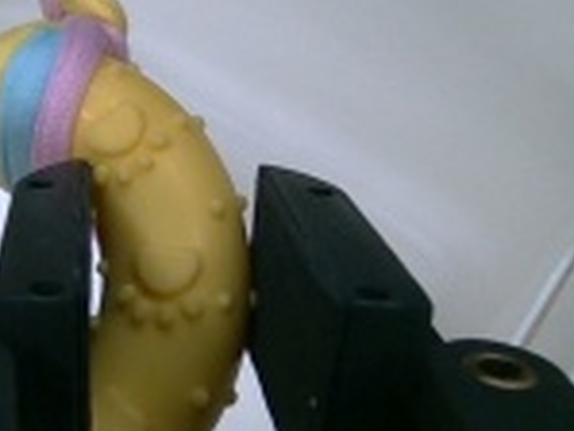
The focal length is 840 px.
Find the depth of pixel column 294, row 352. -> 8.8 centimetres from the camera.
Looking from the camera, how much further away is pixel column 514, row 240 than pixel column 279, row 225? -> About 19.4 centimetres further away.
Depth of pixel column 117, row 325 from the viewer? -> 9.5 centimetres or so.
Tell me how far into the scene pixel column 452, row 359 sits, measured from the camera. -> Depth: 7.7 centimetres.
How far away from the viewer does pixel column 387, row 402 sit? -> Around 8.0 centimetres.
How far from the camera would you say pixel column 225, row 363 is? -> Pixel column 225, row 363 sits about 9.8 centimetres away.
